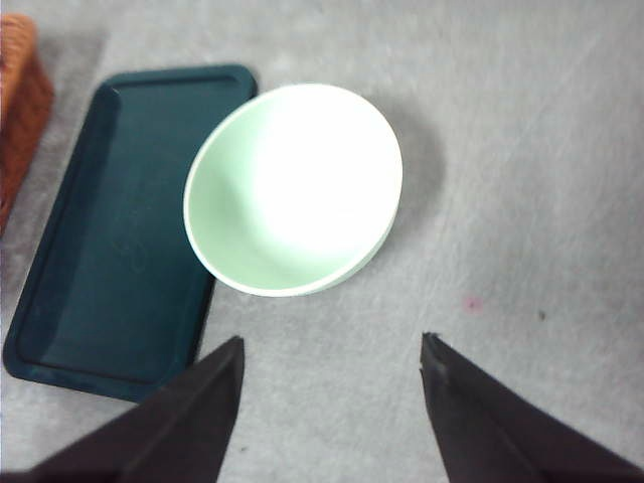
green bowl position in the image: <293, 187>
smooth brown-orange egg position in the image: Can't see any smooth brown-orange egg
